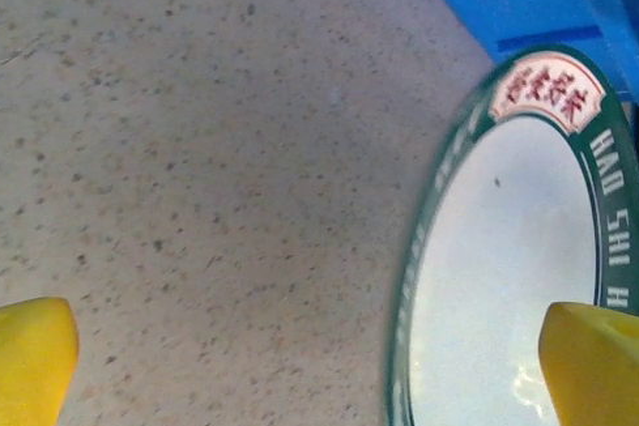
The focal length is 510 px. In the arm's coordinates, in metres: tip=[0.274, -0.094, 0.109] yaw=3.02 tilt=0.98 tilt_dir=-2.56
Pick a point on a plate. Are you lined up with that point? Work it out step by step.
Plate: at (508, 262)
Spot straight below the gripper: (73, 269)
Offset right in the picture ≈ 0.108 m
Offset up in the picture ≈ 0.001 m
Picture right, in the arm's axes = (cos(yaw), sin(yaw)) = (cos(3.02), sin(3.02)) = (-0.993, 0.121)
Picture up, in the arm's axes = (-sin(yaw), cos(yaw)) = (-0.121, -0.993)
Move = offset right * picture right + offset up * picture up = 0.108 * (-0.993, 0.121) + 0.001 * (-0.121, -0.993) = (-0.107, 0.012) m
New position = tip + move = (0.274, -0.094) + (-0.107, 0.012) = (0.167, -0.082) m
Distance to move = sqrt((-0.107)^2 + 0.012^2) = 0.108 m
Lined up (within 0.02 m)? 0.108 >= 0.02, so no
